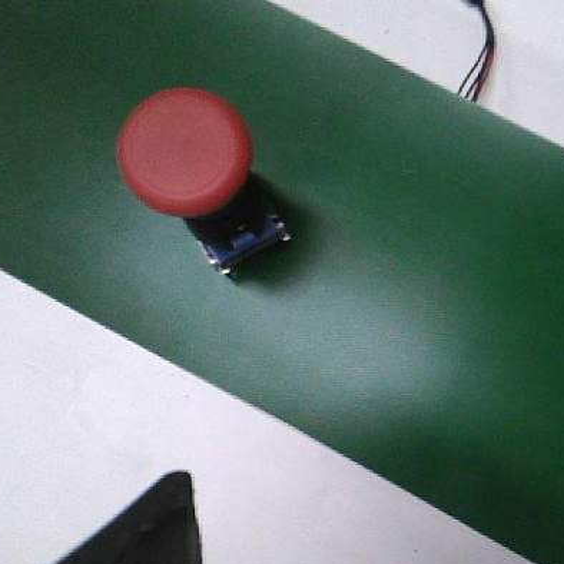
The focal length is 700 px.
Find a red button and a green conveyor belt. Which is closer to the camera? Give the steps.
Red button: pixel (183, 151), depth ≈ 18.8 cm
Green conveyor belt: pixel (483, 315), depth ≈ 27.0 cm
Comparison: 18.8 < 27.0
Closer to the camera: red button
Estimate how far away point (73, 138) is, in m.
0.28
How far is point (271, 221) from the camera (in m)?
0.26
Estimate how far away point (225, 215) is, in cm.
22.4
